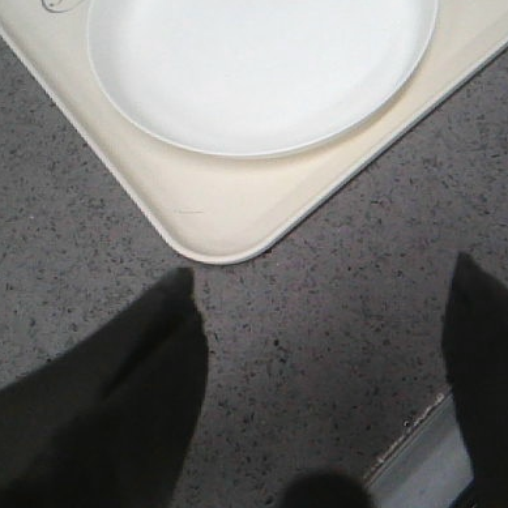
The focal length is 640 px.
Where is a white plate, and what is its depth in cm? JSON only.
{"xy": [267, 12], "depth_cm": 35.2}
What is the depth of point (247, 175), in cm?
31.1
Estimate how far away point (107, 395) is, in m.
0.076
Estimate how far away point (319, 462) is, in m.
0.251
